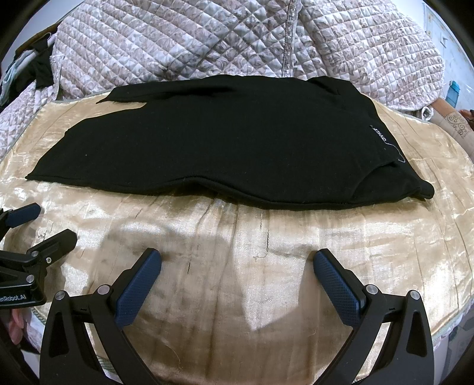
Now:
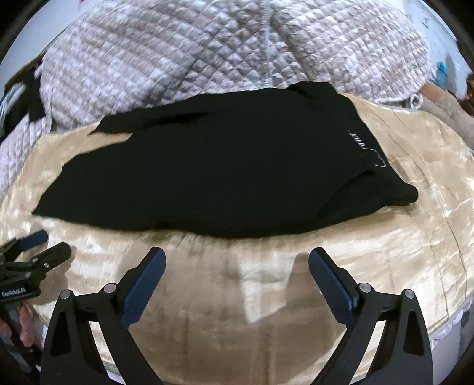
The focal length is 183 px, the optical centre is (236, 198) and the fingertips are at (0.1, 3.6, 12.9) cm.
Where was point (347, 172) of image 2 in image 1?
[374, 161]
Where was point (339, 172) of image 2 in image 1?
[367, 159]
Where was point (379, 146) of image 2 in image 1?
[398, 144]
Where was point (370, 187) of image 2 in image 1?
[395, 177]
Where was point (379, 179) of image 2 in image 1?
[402, 172]
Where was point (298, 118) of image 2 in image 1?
[323, 107]
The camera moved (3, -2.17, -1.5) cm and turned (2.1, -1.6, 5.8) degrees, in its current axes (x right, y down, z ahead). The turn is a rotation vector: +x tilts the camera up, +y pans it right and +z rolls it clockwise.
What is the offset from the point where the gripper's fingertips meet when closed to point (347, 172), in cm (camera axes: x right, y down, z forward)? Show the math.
In image 1: (374, 161)
Lens distortion: too large to triangulate
Depth by eye: about 15.6 cm
Right of the camera: about 11.1 cm
Down from the camera: about -2.6 cm
From the fingertips = (right, down, depth) - fingertips = (11.1, -2.6, 15.6) - (0.1, 3.6, 12.9) = (11.0, -6.2, 2.7) cm
Between the fingers? no
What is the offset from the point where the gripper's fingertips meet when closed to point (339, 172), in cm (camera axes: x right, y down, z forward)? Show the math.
In image 1: (367, 159)
Lens distortion: too large to triangulate
Depth by eye: about 15.8 cm
Right of the camera: about 10.2 cm
Down from the camera: about -2.6 cm
From the fingertips = (right, down, depth) - fingertips = (10.2, -2.6, 15.8) - (0.1, 3.6, 12.9) = (10.1, -6.2, 2.9) cm
Between the fingers? no
